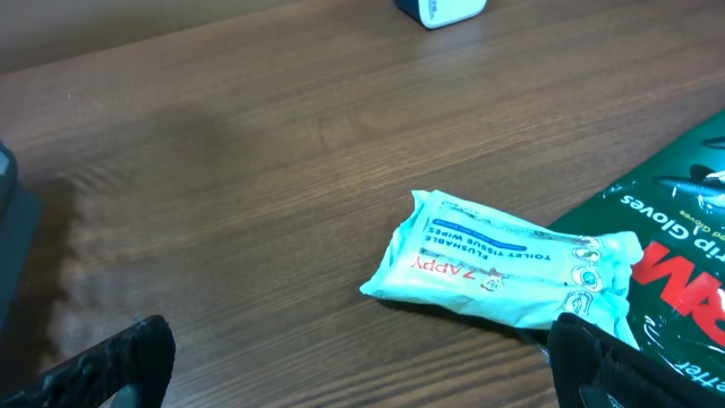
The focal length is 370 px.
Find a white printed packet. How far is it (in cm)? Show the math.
Location: (477, 262)
Edges: (498, 321), (520, 219)
Size in the image = √((520 − 498)² + (321 − 219)²) = 104 px
Actual size ≈ 5.6 cm
Distance from the camera = focal length × actual size ÷ size in the image = 370 × 5.6 ÷ 104 = 19.9 cm
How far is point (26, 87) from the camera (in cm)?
43.8
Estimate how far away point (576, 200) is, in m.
0.242
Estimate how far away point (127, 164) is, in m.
0.320
